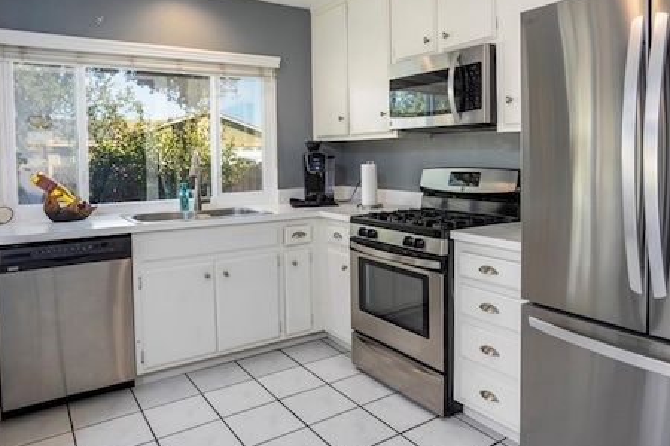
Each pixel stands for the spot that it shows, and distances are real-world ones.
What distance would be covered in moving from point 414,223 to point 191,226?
1.25 m

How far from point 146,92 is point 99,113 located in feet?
1.09

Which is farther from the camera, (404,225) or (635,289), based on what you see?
(404,225)

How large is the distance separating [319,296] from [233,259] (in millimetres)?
678

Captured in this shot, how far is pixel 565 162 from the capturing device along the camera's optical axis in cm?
169

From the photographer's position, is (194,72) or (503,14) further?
(194,72)

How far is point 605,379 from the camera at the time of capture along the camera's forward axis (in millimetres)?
1604

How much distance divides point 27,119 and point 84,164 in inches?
14.8

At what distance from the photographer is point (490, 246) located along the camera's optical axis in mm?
2193

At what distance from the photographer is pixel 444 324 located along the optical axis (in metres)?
2.41

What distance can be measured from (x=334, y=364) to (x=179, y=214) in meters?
1.39

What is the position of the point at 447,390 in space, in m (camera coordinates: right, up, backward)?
(0.53, -0.78, -2.45)

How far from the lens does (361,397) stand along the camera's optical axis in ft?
8.98

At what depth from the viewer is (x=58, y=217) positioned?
2.94 meters

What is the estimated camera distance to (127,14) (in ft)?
10.8

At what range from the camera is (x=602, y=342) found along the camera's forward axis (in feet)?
5.27

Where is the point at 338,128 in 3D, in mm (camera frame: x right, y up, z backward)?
(29, 663, -3724)

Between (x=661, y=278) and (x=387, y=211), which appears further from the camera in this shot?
(x=387, y=211)

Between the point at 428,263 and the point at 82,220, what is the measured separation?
6.36ft

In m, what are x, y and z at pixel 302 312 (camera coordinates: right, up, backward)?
(-0.21, -0.59, -3.47)

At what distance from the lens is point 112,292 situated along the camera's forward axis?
2.79 metres

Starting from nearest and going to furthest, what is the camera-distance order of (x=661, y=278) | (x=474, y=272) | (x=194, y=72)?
(x=661, y=278) → (x=474, y=272) → (x=194, y=72)

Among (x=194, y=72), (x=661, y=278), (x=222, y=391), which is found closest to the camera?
(x=661, y=278)
